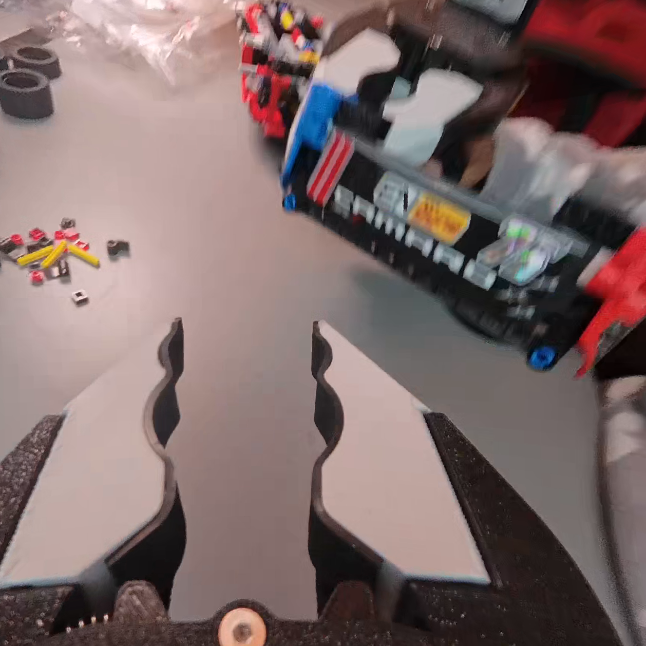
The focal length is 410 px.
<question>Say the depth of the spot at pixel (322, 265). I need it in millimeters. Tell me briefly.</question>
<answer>From where the picture was taken, the spot at pixel (322, 265) is about 333 millimeters away.</answer>
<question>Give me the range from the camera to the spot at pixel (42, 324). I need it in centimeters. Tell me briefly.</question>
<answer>The camera is separated from the spot at pixel (42, 324) by 22.0 centimeters.</answer>
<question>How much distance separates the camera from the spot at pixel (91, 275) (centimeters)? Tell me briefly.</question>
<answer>The camera sees the spot at pixel (91, 275) at a depth of 25.4 centimeters.</answer>
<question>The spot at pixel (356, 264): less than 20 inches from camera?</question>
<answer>yes</answer>
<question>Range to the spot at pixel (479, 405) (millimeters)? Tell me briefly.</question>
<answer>From the viewpoint of this photo, the spot at pixel (479, 405) is 287 millimeters away.</answer>
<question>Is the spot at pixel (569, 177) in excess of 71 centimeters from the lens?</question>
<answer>no</answer>
